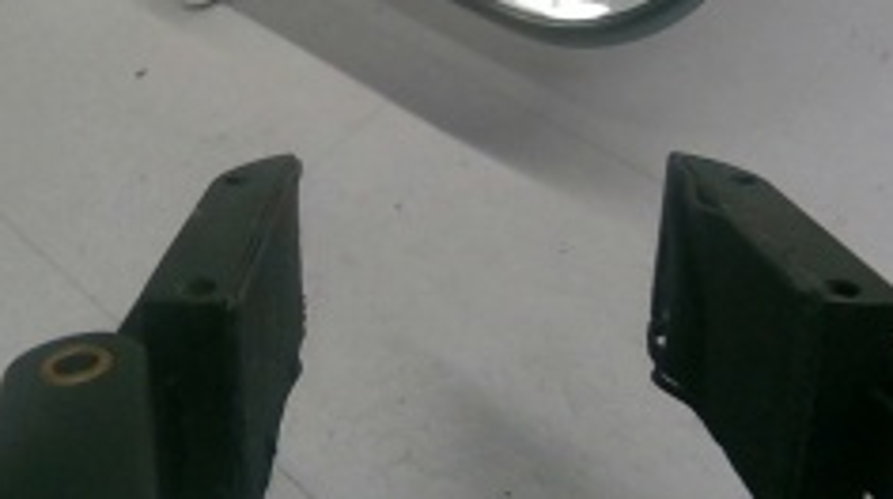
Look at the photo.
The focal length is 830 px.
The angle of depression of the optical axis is 55°.
